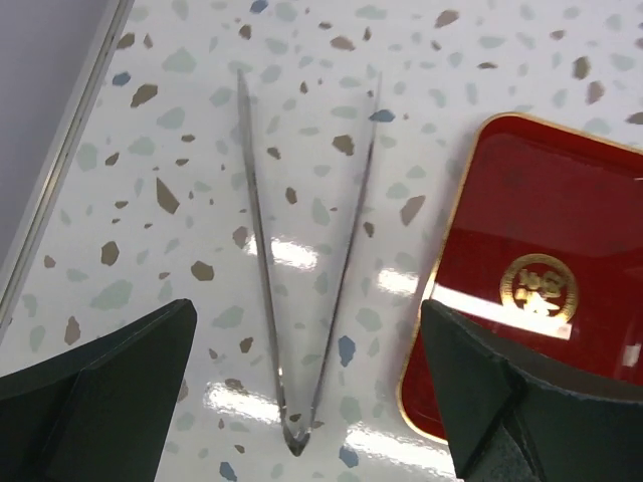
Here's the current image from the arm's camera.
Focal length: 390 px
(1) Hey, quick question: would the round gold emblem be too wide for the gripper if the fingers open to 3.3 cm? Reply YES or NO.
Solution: YES
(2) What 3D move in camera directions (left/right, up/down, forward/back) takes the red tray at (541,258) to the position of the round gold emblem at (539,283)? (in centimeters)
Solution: 0.3 cm to the left, then 1.8 cm down, then 0.3 cm back
